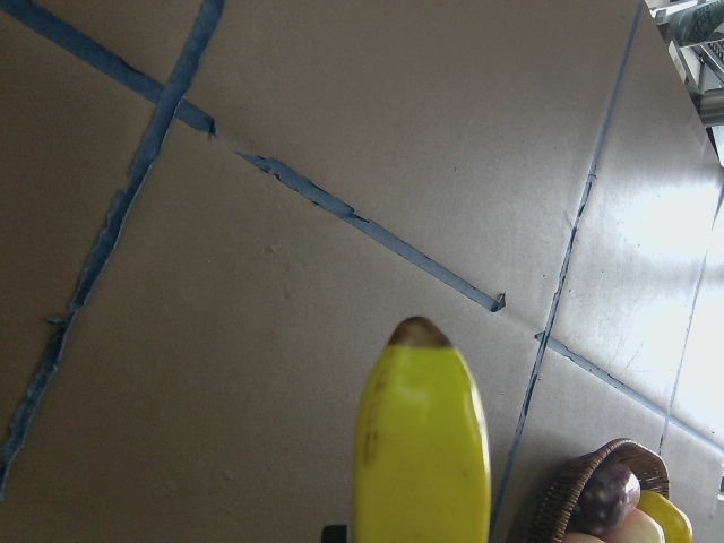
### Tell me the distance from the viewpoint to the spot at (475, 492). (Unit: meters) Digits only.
0.129

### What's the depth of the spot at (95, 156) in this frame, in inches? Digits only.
9.0

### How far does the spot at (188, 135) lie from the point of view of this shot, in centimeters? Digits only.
25.4

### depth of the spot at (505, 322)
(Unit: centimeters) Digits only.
45.3

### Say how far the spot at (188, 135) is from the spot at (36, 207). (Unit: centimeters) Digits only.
7.5

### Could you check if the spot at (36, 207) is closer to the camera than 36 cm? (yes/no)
yes

